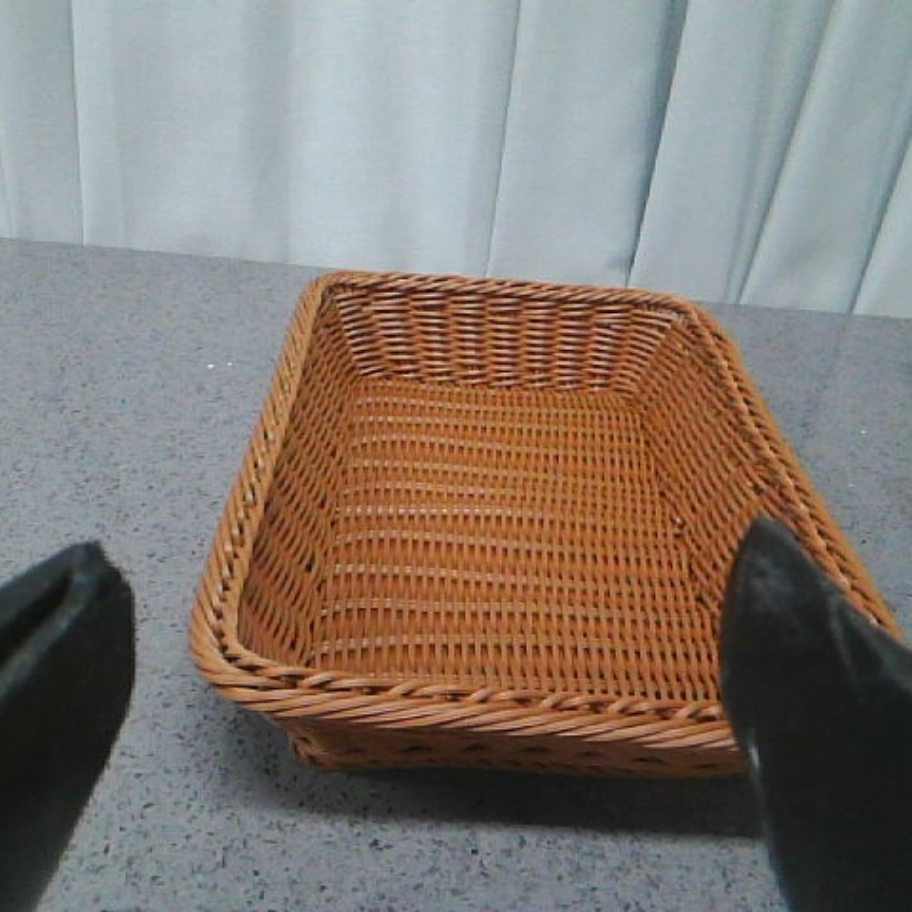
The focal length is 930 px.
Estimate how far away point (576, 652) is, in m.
0.38
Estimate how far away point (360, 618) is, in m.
0.38
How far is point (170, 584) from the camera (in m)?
0.41
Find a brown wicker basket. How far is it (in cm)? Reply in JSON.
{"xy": [502, 483], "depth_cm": 47.9}
